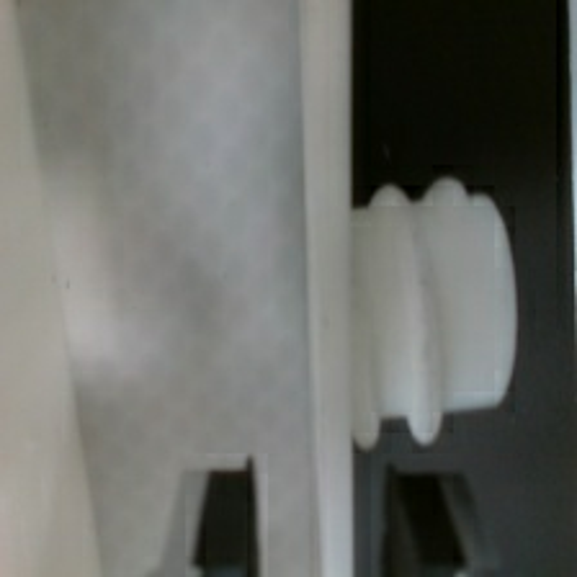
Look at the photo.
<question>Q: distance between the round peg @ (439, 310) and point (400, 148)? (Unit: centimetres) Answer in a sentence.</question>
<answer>The 3D distance between the round peg @ (439, 310) and point (400, 148) comes to 3.6 centimetres.</answer>
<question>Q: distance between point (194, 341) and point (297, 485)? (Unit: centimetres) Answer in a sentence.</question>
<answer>The 3D distance between point (194, 341) and point (297, 485) comes to 3.5 centimetres.</answer>
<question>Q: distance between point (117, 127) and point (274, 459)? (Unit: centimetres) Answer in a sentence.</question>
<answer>The 3D distance between point (117, 127) and point (274, 459) comes to 5.9 centimetres.</answer>
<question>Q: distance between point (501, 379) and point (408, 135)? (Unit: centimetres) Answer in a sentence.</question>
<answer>The 3D distance between point (501, 379) and point (408, 135) comes to 3.9 centimetres.</answer>
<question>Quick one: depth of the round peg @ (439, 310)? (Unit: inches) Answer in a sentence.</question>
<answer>The estimated depth of the round peg @ (439, 310) from the camera is 2.4 inches.</answer>
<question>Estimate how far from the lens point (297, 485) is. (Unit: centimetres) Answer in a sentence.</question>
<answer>The distance from the camera to point (297, 485) is 10.8 centimetres.</answer>
